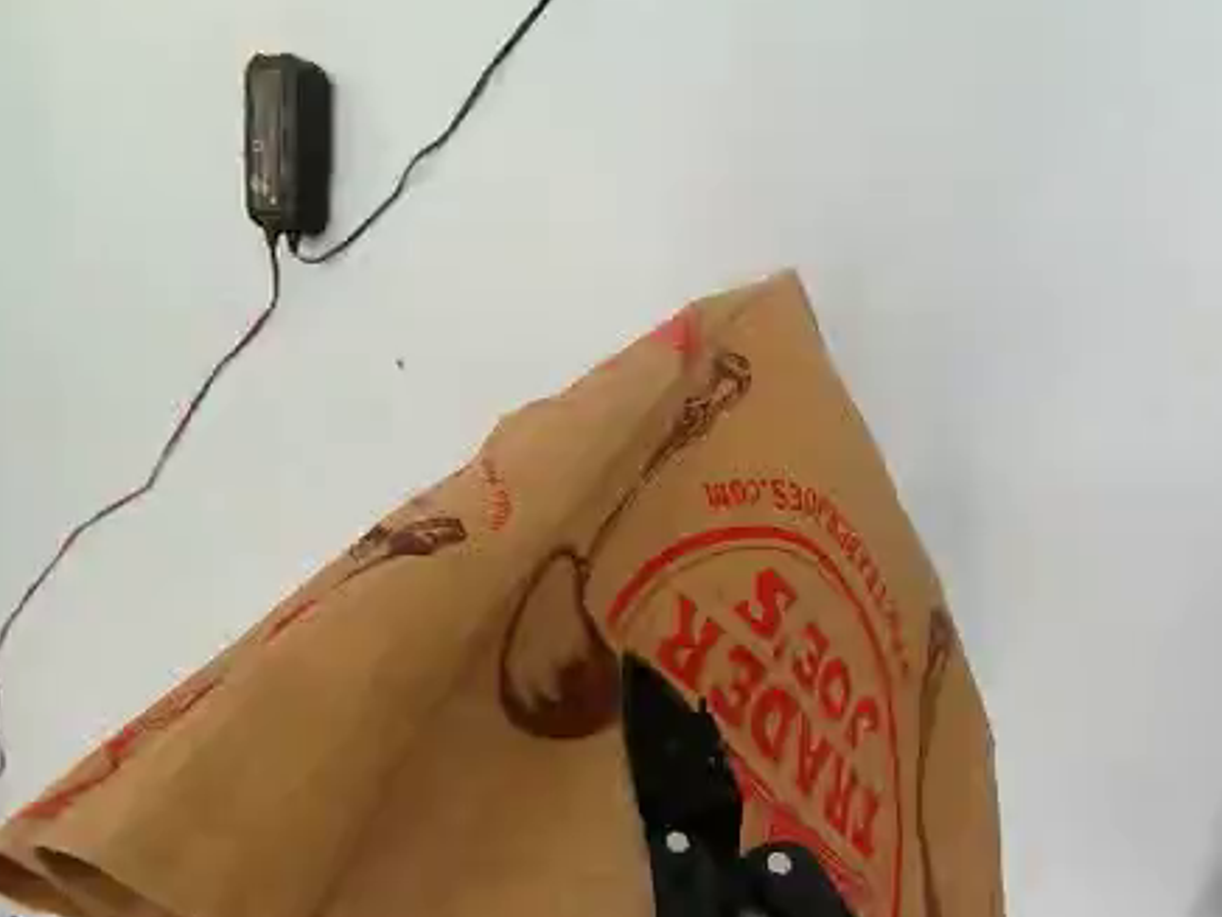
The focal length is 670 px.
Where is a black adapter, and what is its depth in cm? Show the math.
Pixel: (287, 85)
Endpoints: (245, 151), (332, 151)
Span in pixels = 332 − 245 = 87 px
Actual span ≈ 9.5 cm
Depth = focal length × actual span ÷ span in pixels = 670 × 9.5 ÷ 87 = 73.2 cm
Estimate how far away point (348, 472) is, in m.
0.865
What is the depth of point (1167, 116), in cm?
45.4
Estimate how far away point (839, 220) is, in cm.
56.0
